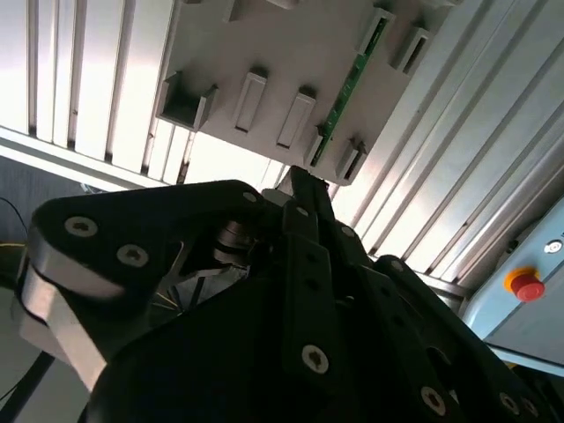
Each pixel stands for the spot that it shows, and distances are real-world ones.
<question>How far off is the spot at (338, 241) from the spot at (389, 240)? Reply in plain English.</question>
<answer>The spot at (389, 240) and the spot at (338, 241) sit about 12.2 inches from each other.</answer>
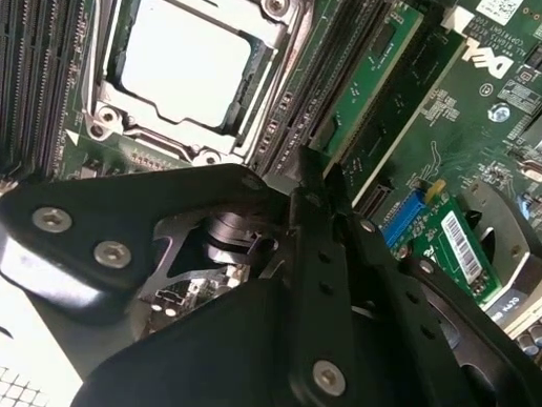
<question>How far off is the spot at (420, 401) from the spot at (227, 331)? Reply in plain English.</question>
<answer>The spot at (227, 331) and the spot at (420, 401) sit about 1.4 inches from each other.</answer>
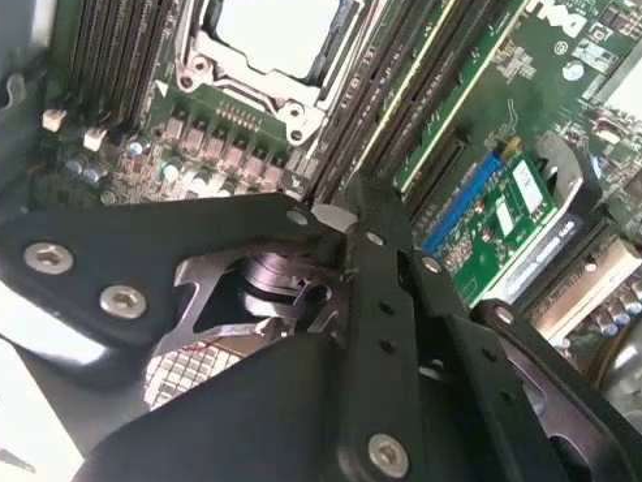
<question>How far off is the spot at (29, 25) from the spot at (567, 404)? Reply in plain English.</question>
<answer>The spot at (567, 404) and the spot at (29, 25) sit about 9.8 inches from each other.</answer>
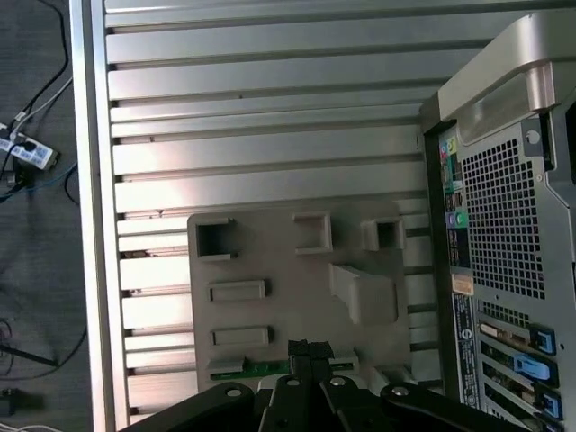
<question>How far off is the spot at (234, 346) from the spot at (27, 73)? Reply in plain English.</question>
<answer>The spot at (27, 73) and the spot at (234, 346) sit about 53.0 inches from each other.</answer>
